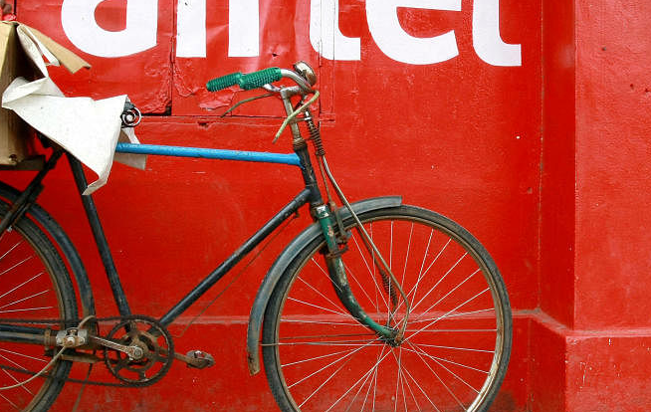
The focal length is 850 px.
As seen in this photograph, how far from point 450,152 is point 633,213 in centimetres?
79

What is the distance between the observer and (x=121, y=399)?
140 inches

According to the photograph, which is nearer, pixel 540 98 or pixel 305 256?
pixel 305 256

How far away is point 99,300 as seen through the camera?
3.56 m

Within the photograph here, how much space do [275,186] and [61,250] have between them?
1.00 meters

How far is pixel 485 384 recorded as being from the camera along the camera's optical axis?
3225 mm

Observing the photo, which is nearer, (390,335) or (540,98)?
(390,335)

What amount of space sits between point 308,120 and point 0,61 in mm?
1037

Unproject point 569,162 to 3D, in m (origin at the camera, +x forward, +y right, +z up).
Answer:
(3.45, 1.00, 0.18)

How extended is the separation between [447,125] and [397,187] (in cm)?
35

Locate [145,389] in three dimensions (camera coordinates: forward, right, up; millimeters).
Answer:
(3565, -736, -748)

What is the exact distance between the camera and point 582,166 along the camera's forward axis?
341cm

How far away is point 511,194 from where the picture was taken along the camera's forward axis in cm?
374

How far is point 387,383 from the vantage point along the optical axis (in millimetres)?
3679

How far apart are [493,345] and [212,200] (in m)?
1.37

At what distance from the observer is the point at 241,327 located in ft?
11.7

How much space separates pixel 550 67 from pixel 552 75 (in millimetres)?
41

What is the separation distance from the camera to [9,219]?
287 cm

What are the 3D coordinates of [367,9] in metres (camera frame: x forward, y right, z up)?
(3.64, 0.18, 0.85)

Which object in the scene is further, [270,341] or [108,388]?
[108,388]

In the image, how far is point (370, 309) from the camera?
3640mm
